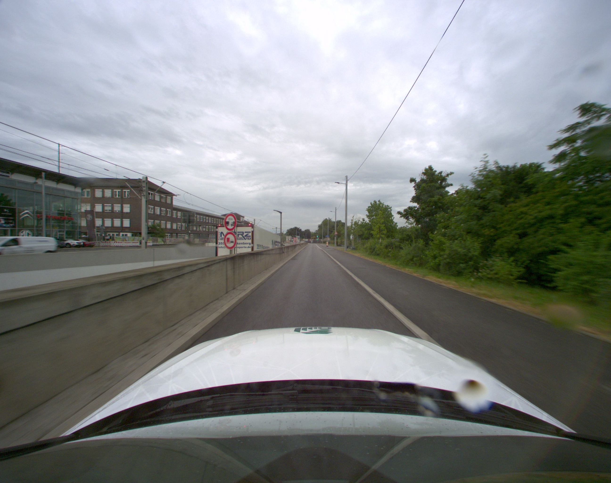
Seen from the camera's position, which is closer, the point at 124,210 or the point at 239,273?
the point at 239,273

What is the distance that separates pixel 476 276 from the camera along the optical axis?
28.8 ft

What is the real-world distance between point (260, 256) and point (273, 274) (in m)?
1.03

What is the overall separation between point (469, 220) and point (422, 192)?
394 inches

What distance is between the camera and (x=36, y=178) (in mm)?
35708

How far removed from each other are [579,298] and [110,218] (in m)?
80.8

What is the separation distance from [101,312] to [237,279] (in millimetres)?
4630

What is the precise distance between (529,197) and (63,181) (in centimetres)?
5936

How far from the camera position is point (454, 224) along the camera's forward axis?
34.7ft

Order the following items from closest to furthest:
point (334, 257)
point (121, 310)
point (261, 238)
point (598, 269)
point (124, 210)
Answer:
point (121, 310) → point (598, 269) → point (261, 238) → point (334, 257) → point (124, 210)

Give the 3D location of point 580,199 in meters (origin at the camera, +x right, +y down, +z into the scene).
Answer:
(9.20, -1.35, 7.76)

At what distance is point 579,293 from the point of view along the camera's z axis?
17.9 feet

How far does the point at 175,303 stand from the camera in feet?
12.8

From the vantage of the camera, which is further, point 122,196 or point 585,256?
point 122,196

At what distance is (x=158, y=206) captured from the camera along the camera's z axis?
215ft

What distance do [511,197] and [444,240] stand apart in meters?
3.32

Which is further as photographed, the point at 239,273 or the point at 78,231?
the point at 78,231

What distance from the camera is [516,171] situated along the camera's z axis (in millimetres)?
12338

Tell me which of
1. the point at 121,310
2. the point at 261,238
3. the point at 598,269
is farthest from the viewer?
the point at 261,238

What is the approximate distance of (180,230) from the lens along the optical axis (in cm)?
7873

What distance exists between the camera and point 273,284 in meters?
8.06

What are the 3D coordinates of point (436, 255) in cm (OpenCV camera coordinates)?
(632, 77, 1143)

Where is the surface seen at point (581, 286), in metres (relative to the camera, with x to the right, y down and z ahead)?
(6.54, 1.11, 5.49)
